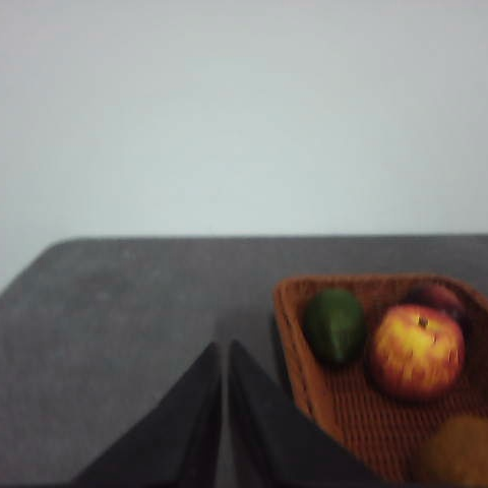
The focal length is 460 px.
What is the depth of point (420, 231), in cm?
77.5
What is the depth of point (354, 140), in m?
0.708
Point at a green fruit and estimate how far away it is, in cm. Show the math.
Pixel: (334, 324)
Edges: (319, 292), (353, 360)
Apparent span = sqrt((353 - 319)^2 + (360 - 292)^2) = 76 px
True span: about 6.8 cm
Distance = focal length * true span / apparent span = 460 * 6.8 / 76 = 41.2 cm
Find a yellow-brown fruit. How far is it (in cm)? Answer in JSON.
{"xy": [471, 452], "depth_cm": 26.8}
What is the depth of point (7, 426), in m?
0.364
